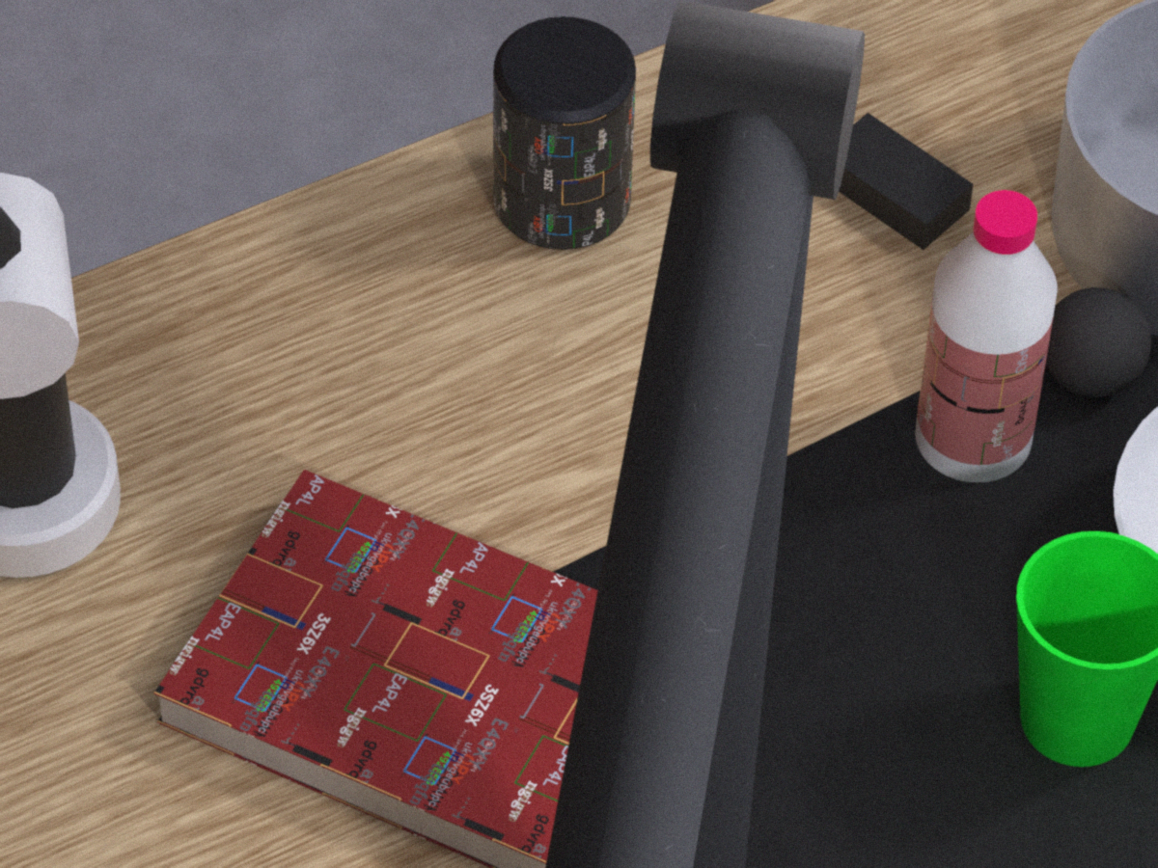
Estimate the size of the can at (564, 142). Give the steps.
Physical size ≈ 12.6 cm
Edges: (564, 16), (564, 249)
Apparent size = 249 − 16 = 233 px
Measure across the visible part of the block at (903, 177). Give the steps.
Physical size ≈ 4.5 cm
Edges: (876, 217), (923, 150)
Apparent size = √((923 − 876)² + (217 − 150)²) = 82 px
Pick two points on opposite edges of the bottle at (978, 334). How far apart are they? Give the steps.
Physical size ≈ 6.0 cm
Edges: (929, 327), (1048, 344)
Apparent size = √((1048 − 929)² + (344 − 327)²) = 120 px
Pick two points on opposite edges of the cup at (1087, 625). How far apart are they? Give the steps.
Physical size ≈ 12.0 cm
Edges: (1087, 531), (1087, 766)
Apparent size = 766 − 531 = 235 px
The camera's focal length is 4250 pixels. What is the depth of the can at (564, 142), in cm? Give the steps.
Depth = focal length × physical size / apparent size = 4250 × 12.6 / 233 = 229.8 cm
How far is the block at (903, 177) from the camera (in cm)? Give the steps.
Depth = focal length × physical size / apparent size = 4250 × 4.5 / 82 = 233.2 cm
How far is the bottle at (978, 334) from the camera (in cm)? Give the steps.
Depth = focal length × physical size / apparent size = 4250 × 6.0 / 120 = 212.5 cm
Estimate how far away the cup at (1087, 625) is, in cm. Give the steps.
Depth = focal length × physical size / apparent size = 4250 × 12.0 / 235 = 217.0 cm
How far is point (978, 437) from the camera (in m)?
2.149
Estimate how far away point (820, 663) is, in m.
2.110
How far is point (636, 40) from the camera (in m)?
3.486
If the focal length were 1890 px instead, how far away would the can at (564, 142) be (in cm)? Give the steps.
Depth = focal length × physical size / apparent size = 1890 × 12.6 / 233 = 102.2 cm
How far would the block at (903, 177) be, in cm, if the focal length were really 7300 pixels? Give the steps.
Depth = focal length × physical size / apparent size = 7300 × 4.5 / 82 = 400.6 cm
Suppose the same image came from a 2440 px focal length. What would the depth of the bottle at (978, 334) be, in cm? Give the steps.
Depth = focal length × physical size / apparent size = 2440 × 6.0 / 120 = 122.0 cm
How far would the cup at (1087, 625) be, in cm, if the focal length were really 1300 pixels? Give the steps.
Depth = focal length × physical size / apparent size = 1300 × 12.0 / 235 = 66.4 cm
